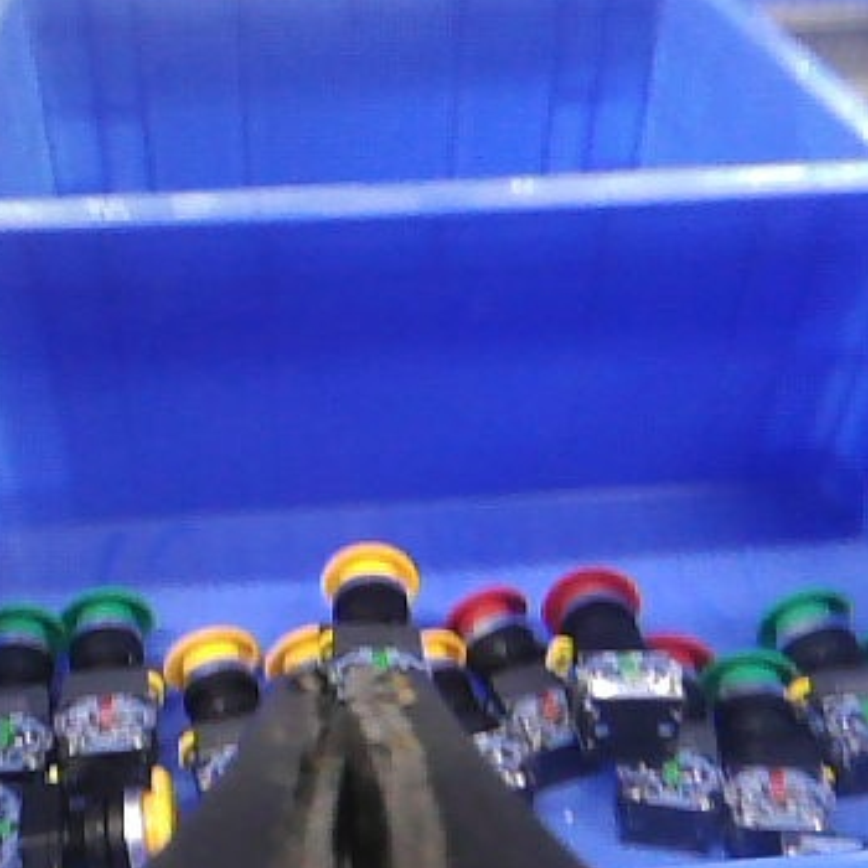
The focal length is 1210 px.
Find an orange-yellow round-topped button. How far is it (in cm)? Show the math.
Position in the image: (365, 559)
Edge pixels: (323, 572), (417, 569)
Size in the image = √((417 - 323)² + (572 - 569)²) = 94 px
Actual size ≈ 3.7 cm
Depth = focal length × actual size / size in the image = 1210 × 3.7 / 94 = 47.6 cm
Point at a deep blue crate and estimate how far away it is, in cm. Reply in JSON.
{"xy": [745, 390], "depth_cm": 55.6}
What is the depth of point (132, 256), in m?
0.483
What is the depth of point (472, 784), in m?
0.099
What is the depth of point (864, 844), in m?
0.404
